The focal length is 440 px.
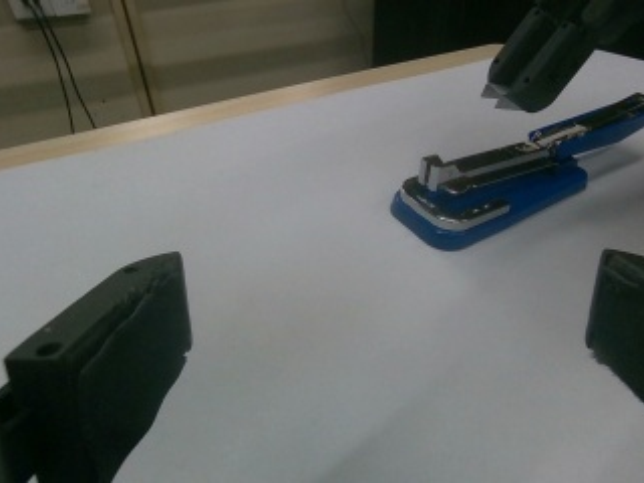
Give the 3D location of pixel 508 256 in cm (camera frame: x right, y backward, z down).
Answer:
(10.2, -23.3, 0.8)

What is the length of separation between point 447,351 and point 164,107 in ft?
4.705

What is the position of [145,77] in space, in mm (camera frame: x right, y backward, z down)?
(-531, -1347, -498)

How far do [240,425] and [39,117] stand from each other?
52.76 inches

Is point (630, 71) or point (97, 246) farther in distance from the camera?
point (630, 71)

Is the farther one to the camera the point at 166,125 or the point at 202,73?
the point at 202,73

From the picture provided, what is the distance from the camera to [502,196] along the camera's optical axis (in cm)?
25.3

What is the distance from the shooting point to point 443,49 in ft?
4.126

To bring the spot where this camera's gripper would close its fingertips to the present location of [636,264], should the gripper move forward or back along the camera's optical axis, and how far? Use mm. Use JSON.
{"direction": "back", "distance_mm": 35}

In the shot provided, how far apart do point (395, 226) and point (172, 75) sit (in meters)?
1.339

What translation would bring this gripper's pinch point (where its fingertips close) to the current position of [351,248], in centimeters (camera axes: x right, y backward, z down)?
(0.1, -12.9, -0.4)

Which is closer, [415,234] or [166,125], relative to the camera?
[415,234]

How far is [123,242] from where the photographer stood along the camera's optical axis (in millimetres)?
251

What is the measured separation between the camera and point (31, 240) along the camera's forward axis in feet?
0.833

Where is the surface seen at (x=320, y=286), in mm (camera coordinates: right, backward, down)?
(0, -219, 23)

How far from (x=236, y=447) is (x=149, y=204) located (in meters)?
0.176

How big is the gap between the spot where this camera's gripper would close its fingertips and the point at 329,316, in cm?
9.5

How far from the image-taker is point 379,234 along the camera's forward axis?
25.1 centimetres

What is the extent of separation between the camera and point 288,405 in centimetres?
16.8

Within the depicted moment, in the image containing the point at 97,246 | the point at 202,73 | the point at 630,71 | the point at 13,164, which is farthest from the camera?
the point at 202,73

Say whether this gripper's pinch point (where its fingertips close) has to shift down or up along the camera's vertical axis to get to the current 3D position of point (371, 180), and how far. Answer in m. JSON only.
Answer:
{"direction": "up", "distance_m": 0.050}

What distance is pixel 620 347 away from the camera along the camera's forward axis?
3.22 inches

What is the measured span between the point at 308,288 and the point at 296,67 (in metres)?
1.528

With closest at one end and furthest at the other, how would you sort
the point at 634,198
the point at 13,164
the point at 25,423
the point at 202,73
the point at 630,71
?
1. the point at 25,423
2. the point at 634,198
3. the point at 13,164
4. the point at 630,71
5. the point at 202,73

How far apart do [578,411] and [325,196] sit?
0.183 meters

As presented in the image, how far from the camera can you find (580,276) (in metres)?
0.219

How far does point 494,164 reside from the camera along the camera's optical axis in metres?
0.251
